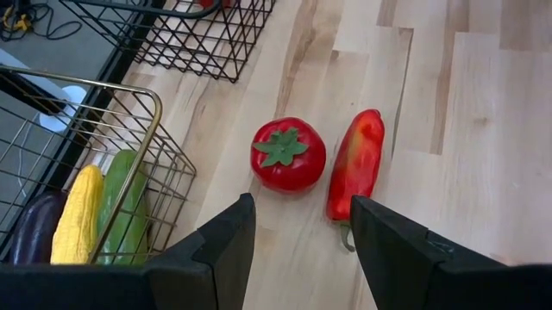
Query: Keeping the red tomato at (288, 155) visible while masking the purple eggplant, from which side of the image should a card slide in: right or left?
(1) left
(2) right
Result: 1
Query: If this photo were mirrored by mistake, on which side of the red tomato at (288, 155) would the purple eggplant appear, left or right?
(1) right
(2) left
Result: 1
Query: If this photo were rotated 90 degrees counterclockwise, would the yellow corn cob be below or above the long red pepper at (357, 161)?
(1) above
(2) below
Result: 2
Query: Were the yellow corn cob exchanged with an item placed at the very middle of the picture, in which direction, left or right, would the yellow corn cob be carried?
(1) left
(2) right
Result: 2
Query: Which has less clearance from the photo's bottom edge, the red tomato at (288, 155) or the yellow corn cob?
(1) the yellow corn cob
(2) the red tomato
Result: 1
